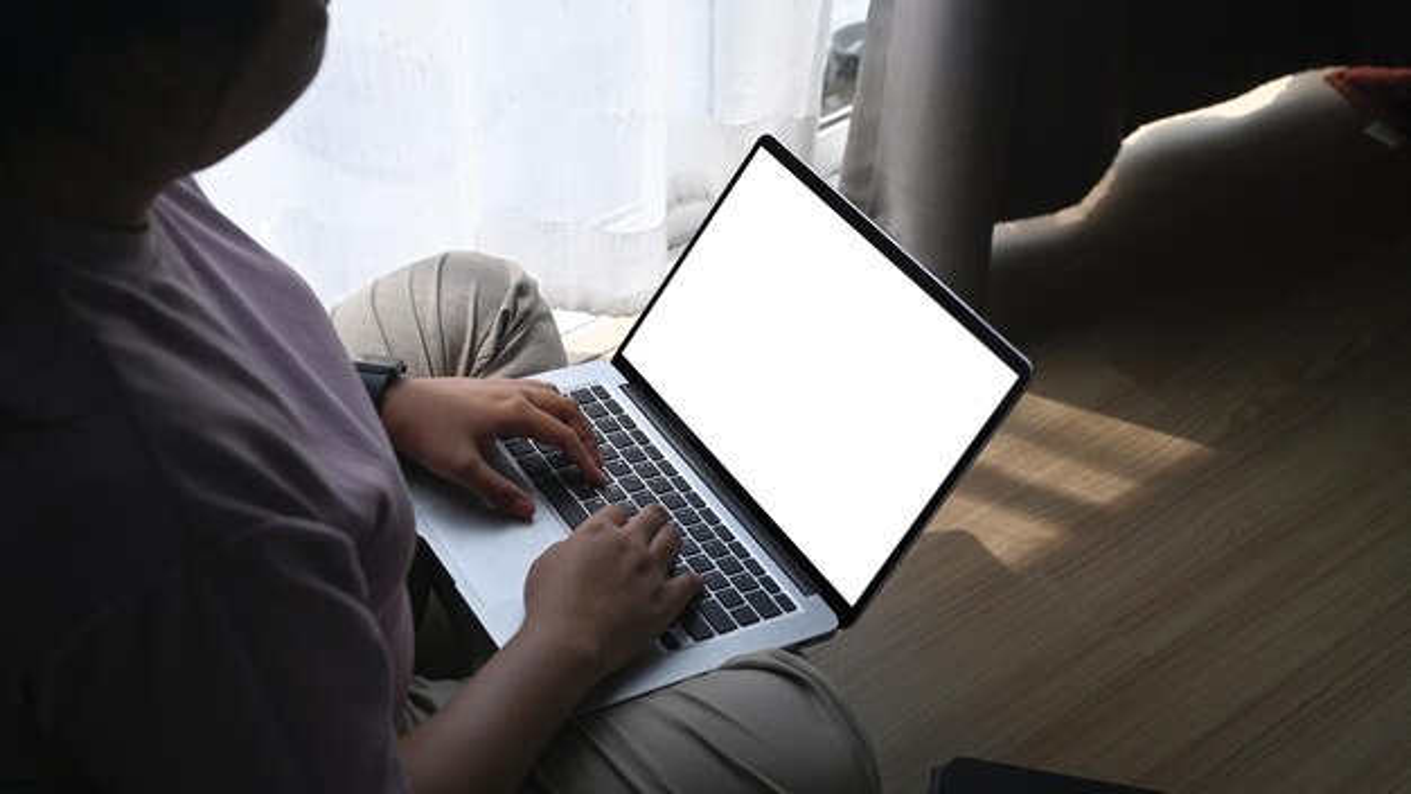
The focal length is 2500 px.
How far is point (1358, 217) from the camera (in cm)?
268.6
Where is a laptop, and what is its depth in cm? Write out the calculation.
Pixel: (756, 429)
Edges: (490, 632), (941, 285)
Apparent size = √((941 - 490)² + (632 - 285)²) = 569 px
Real size ≈ 43.3 cm
Depth = focal length × real size / apparent size = 2500 × 43.3 / 569 = 190.2 cm
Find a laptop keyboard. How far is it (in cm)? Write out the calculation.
Pixel: (677, 497)
Edges: (571, 395), (769, 619)
Apparent size = √((769 - 571)² + (619 - 395)²) = 299 px
Real size ≈ 22.5 cm
Depth = focal length × real size / apparent size = 2500 × 22.5 / 299 = 188.1 cm
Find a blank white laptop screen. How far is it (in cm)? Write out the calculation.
Pixel: (817, 371)
Edges: (717, 208), (911, 524)
Apparent size = √((911 - 717)² + (524 - 208)²) = 371 px
Real size ≈ 28.5 cm
Depth = focal length × real size / apparent size = 2500 × 28.5 / 371 = 192.0 cm
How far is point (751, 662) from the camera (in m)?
1.74
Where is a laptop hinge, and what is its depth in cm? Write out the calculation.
Pixel: (722, 492)
Edges: (625, 384), (814, 594)
Apparent size = √((814 - 625)² + (594 - 384)²) = 283 px
Real size ≈ 21.0 cm
Depth = focal length × real size / apparent size = 2500 × 21.0 / 283 = 185.5 cm
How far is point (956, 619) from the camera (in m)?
2.18
